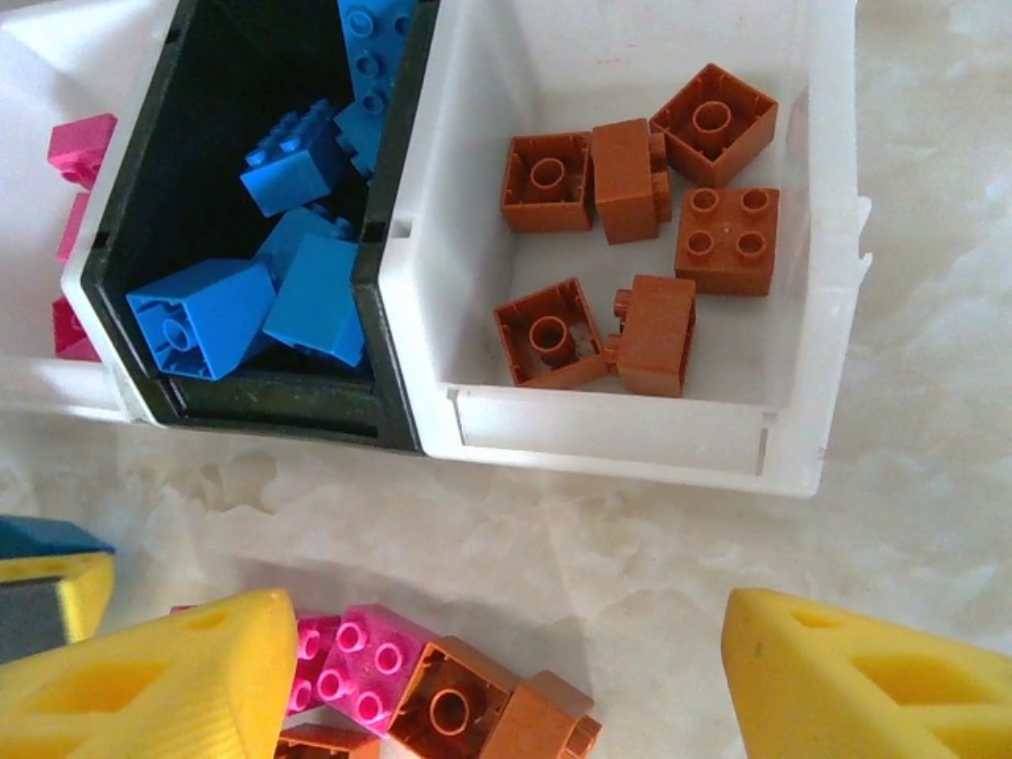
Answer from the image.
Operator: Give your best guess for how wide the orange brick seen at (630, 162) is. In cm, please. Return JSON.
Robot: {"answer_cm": 2.5}
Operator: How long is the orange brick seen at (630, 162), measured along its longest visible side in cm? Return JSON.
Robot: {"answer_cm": 4.1}
